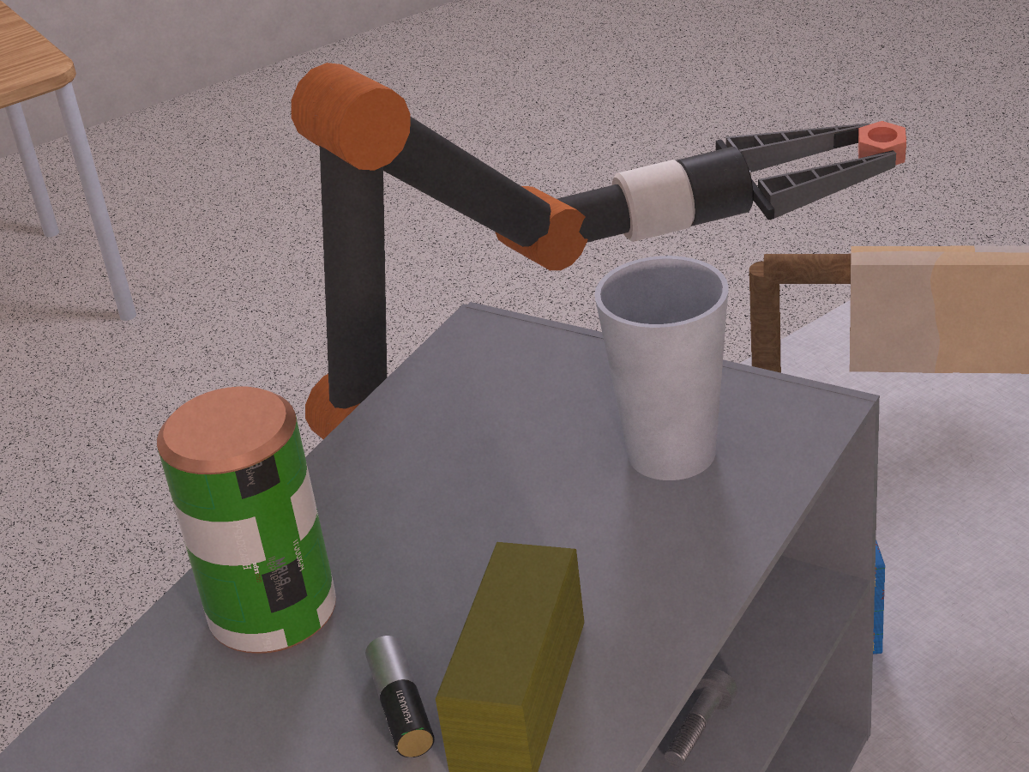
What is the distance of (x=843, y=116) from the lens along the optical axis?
3.15 metres

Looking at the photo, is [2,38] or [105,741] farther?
[2,38]

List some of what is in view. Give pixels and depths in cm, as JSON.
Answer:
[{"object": "nut", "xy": [882, 140], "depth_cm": 141.7}, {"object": "cup", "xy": [665, 359], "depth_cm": 85.0}]

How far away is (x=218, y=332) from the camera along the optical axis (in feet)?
9.04

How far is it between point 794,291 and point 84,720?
2.01m

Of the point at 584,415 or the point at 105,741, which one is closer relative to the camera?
the point at 105,741

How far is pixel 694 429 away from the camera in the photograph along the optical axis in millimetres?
885

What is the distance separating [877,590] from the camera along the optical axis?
1131 mm

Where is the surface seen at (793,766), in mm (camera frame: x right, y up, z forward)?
(182, -248, 1084)

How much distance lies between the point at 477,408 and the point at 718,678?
8.19 inches

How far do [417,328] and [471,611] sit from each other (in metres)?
1.95

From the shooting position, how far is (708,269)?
877 millimetres

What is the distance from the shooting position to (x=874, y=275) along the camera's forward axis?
45.61 inches

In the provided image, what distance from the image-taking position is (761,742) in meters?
0.93

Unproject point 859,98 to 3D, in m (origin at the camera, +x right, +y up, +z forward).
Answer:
(0.665, 0.554, 3.204)

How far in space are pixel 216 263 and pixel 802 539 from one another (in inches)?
81.12

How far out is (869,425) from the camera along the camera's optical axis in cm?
95.6

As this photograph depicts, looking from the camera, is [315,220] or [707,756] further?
[315,220]
